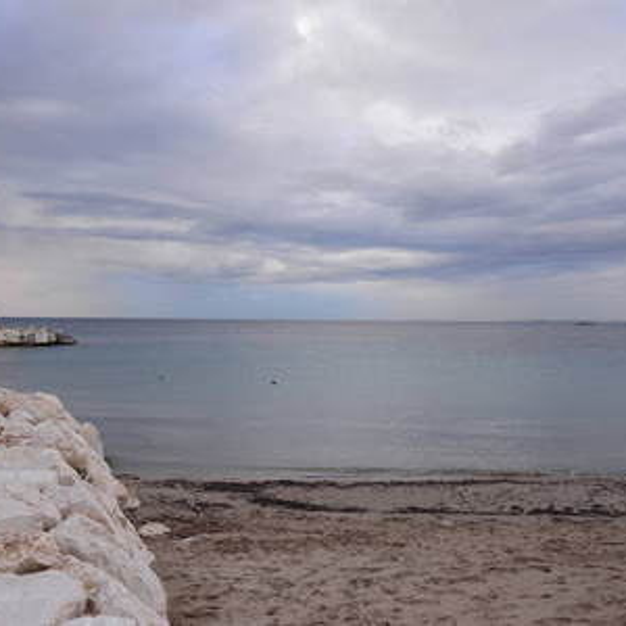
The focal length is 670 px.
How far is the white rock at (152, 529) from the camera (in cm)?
737.9
